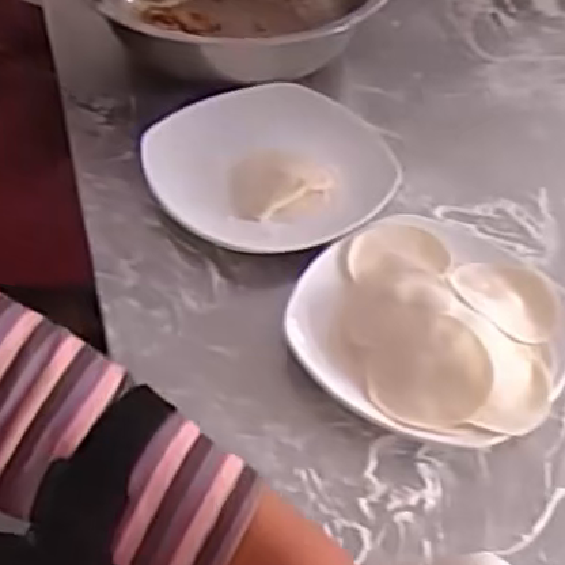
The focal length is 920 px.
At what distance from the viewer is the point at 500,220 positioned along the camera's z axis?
697mm

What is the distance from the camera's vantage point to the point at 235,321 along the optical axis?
2.022 ft

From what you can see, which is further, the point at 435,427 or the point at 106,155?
the point at 106,155

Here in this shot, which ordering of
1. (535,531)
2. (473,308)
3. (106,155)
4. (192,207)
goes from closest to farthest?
(535,531), (473,308), (192,207), (106,155)

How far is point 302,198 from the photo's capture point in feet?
2.244

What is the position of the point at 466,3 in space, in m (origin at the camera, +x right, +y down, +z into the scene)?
(0.188, -0.285, 0.919)

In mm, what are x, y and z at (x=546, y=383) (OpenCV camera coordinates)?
(165, 63, 569)

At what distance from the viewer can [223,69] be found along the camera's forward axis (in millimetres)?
756

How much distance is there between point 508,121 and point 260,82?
0.704 feet

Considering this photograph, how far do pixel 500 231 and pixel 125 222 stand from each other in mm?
282

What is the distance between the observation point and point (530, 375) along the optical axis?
579 millimetres

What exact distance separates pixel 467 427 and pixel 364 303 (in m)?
0.110

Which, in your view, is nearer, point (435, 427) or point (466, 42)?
point (435, 427)

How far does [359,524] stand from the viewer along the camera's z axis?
1.714 ft

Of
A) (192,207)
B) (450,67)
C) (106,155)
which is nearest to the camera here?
(192,207)

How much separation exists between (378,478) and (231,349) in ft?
0.421

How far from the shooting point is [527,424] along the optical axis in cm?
54.9

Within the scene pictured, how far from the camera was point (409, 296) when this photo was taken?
59.4 centimetres

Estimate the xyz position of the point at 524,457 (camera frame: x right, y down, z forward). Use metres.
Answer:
(0.148, 0.107, 0.559)

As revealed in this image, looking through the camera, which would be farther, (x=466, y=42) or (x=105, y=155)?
(x=466, y=42)

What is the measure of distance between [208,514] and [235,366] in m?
0.208

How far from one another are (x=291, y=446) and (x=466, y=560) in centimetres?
12.3

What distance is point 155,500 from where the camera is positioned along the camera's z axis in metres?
0.389
